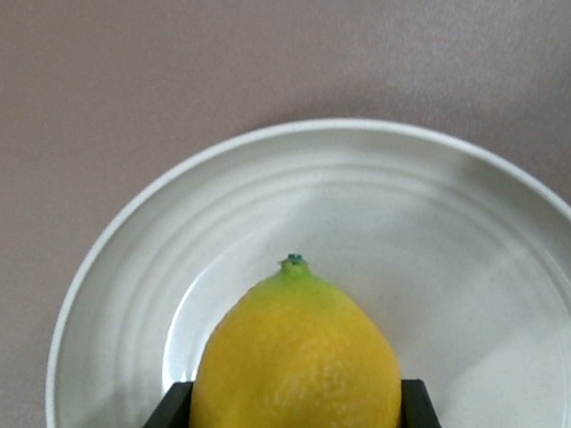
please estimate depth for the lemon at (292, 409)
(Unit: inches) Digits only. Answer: 4.8
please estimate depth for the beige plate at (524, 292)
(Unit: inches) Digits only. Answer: 6.5
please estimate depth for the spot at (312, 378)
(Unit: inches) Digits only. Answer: 5.0
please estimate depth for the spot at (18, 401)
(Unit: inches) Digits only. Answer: 8.3
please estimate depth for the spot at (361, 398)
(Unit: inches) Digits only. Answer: 5.0
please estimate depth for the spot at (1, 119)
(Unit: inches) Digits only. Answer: 7.7
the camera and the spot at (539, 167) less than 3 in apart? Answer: No.
